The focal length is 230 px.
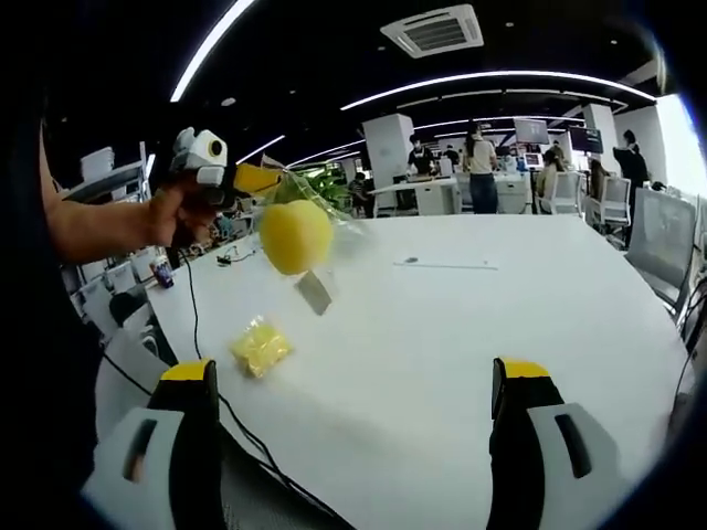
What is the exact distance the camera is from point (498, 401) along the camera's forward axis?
70mm

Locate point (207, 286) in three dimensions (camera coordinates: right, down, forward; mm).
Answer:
(-620, 107, 830)

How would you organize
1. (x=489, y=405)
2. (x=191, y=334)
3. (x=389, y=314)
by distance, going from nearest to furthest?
1. (x=489, y=405)
2. (x=389, y=314)
3. (x=191, y=334)

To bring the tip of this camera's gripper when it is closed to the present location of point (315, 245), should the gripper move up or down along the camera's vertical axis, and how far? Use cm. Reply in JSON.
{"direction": "up", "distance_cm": 7.0}

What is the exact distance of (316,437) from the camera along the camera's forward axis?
215mm

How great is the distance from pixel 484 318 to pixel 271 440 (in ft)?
1.235

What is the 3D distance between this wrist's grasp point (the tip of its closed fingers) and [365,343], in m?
0.257

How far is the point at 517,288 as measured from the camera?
0.394m

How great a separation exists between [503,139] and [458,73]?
13.963ft

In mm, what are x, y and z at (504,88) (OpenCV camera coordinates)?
(3084, -3562, 3047)

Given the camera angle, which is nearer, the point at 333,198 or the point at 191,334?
the point at 191,334

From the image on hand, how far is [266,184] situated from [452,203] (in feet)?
11.215

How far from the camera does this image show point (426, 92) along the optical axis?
12.648ft

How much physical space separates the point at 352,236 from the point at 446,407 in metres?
0.877

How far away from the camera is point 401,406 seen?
0.240 metres

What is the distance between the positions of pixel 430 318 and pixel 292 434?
29.6 cm

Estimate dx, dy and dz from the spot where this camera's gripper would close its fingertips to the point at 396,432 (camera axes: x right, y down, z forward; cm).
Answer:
(3.5, 13.7, 7.9)

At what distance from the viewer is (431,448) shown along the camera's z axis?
0.573 feet

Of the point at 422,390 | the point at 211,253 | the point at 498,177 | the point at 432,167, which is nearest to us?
the point at 422,390

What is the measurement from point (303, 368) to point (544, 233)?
2.751 feet

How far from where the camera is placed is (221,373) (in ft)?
1.118

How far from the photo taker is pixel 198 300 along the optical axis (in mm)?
703

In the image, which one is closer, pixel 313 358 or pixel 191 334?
pixel 313 358

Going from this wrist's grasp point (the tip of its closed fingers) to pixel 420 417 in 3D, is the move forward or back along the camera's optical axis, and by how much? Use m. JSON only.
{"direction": "forward", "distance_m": 0.090}

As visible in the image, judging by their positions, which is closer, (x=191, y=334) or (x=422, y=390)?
(x=422, y=390)

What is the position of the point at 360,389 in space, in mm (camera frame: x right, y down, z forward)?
(8, 174, 281)

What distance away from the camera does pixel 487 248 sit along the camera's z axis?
24.00 inches
